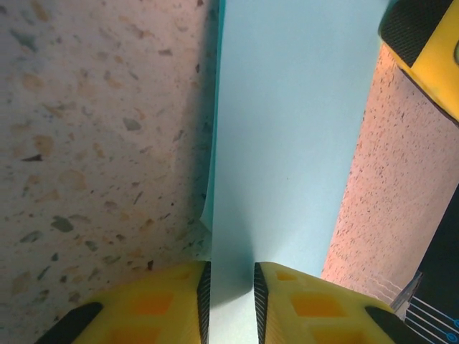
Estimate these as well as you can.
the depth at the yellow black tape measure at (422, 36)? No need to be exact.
Estimated at 0.11 metres.
